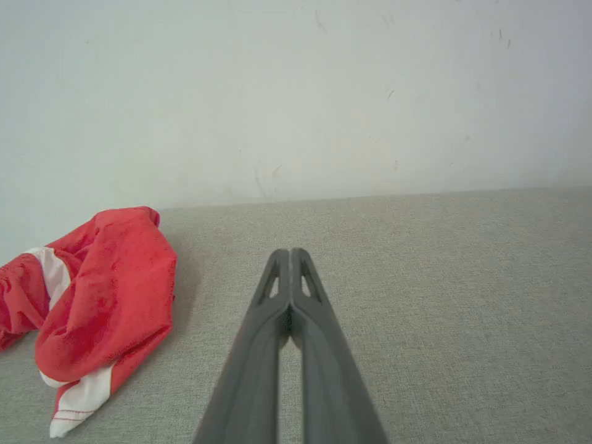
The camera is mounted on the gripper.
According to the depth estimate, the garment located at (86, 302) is 244 millimeters from the camera.
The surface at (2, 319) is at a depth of 252 millimeters.
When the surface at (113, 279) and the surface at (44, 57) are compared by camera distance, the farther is the surface at (44, 57).
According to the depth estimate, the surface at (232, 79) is 479 millimeters from the camera.
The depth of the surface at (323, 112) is 515 millimeters.
